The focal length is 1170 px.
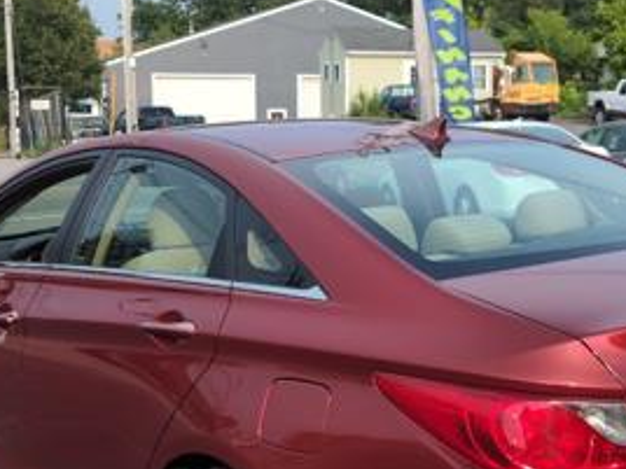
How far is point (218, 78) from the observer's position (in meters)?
55.9

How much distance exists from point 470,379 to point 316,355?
434mm

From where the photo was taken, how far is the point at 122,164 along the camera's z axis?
12.3 feet

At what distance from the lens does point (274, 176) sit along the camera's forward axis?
10.4 feet

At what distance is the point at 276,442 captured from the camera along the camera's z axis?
2.68 m

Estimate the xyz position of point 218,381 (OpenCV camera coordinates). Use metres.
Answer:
(-0.23, 0.36, 2.90)

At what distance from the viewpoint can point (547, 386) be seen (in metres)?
2.26

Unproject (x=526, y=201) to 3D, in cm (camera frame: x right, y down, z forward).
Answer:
(60, -9, 327)

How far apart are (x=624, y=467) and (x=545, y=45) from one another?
66.7m

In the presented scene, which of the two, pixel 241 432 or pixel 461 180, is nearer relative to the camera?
pixel 241 432

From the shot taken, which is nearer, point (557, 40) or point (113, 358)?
point (113, 358)

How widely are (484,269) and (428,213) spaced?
42 centimetres

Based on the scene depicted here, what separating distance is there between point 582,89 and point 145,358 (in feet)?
208

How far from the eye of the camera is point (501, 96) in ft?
158

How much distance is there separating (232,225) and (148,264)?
384mm

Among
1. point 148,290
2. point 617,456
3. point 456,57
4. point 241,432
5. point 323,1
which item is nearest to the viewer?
point 617,456

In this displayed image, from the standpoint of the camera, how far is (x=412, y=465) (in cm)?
239

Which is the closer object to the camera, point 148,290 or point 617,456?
point 617,456

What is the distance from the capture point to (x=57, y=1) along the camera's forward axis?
6005 cm

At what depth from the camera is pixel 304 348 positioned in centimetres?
268

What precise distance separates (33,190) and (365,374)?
83.9 inches

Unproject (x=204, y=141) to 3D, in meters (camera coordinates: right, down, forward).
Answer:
(-0.32, -0.28, 3.53)

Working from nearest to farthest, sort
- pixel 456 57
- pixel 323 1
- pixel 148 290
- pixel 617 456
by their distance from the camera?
pixel 617 456 < pixel 148 290 < pixel 456 57 < pixel 323 1
